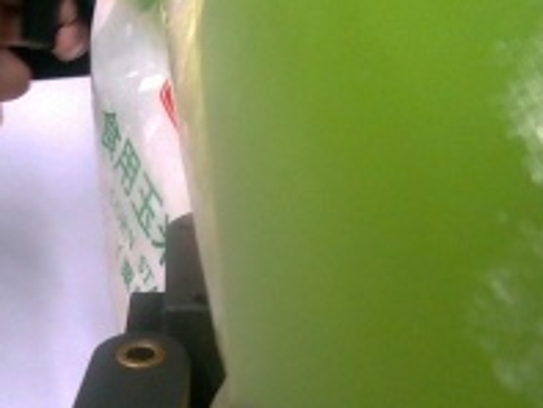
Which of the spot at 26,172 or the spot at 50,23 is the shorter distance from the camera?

The spot at 50,23

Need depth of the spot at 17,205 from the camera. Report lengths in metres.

Approx. 0.485m

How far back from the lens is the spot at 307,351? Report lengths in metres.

Approx. 0.062m

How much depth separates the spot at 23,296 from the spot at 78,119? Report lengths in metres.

Approx. 0.171m

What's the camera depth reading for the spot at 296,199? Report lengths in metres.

Approx. 0.062m

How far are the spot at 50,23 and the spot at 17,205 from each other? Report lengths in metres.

Approx. 0.270m

